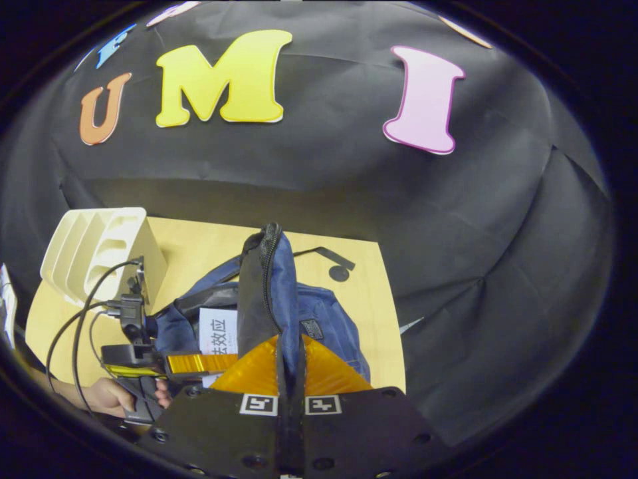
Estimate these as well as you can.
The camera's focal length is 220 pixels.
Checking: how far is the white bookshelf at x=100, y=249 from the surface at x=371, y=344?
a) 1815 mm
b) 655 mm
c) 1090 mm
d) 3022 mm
b
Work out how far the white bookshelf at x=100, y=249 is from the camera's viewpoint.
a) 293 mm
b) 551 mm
a
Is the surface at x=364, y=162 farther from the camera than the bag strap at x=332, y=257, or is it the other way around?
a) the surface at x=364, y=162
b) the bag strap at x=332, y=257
b
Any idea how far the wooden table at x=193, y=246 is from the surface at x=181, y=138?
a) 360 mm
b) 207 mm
a
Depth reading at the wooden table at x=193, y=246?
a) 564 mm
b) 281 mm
a
